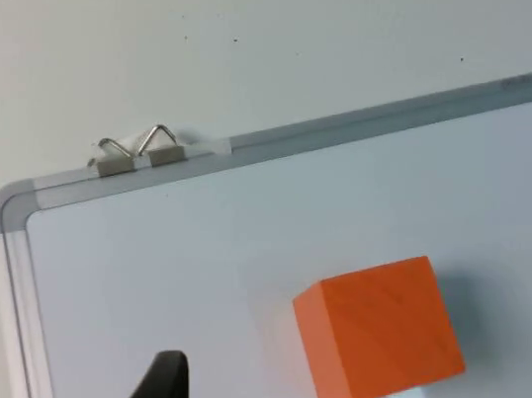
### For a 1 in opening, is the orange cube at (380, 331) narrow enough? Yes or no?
no

